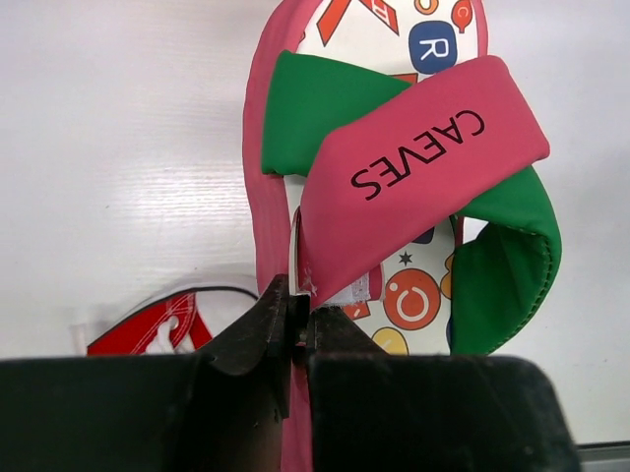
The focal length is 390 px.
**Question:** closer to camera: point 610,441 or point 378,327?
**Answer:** point 378,327

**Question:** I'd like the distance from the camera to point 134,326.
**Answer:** 28.2 cm

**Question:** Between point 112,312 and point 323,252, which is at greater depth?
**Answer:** point 112,312

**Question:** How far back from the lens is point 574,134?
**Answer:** 35.4 cm

